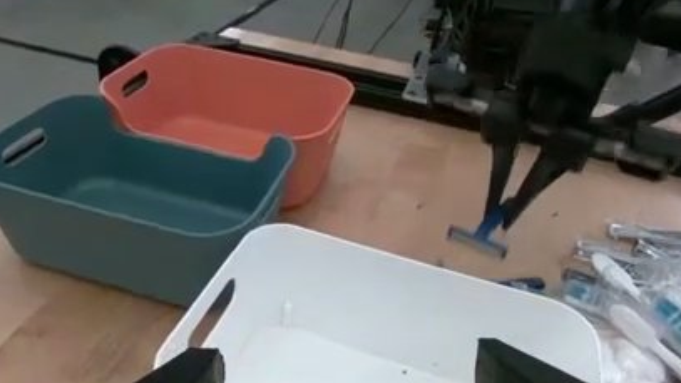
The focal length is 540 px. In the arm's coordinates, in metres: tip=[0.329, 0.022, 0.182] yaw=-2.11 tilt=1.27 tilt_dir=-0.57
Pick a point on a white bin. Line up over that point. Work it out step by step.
White bin: pixel (350, 326)
Spot straight below the gripper: below the image
Gap right in the image ≈ 0.040 m
Gap up in the image ≈ 0.175 m
Image right, in the arm's axes = (cos(yaw), sin(yaw)) = (cos(-2.11), sin(-2.11)) = (-0.513, -0.858)
Image up, in the arm's axes = (-sin(yaw), cos(yaw)) = (0.858, -0.513)
Move = gap right · image right + gap up · image up = 0.040 · (-0.513, -0.858) + 0.175 · (0.858, -0.513) = (0.130, -0.124) m
Goal = tip + move = (0.329, 0.022) + (0.130, -0.124) = (0.459, -0.102) m
Length of the move = √(0.130² + (-0.124)²) = 0.180 m
Already lined up (within 0.02 m)? 0.180 ≥ 0.02, so no
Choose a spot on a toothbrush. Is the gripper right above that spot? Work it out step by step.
Toothbrush: pixel (624, 318)
Spot straight below the gripper: below the image
Gap right in the image ≈ 0.219 m
Gap up in the image ≈ 0.183 m
Image right, in the arm's axes = (cos(yaw), sin(yaw)) = (cos(-2.11), sin(-2.11)) = (-0.513, -0.858)
Image up, in the arm's axes = (-sin(yaw), cos(yaw)) = (0.858, -0.513)
Move = gap right · image right + gap up · image up = 0.219 · (-0.513, -0.858) + 0.183 · (0.858, -0.513) = (0.045, -0.282) m
Goal = tip + move = (0.329, 0.022) + (0.045, -0.282) = (0.374, -0.260) m
Length of the move = √(0.045² + (-0.282)²) = 0.286 m
Lined up (within 0.02 m)? 0.286 ≥ 0.02, so no
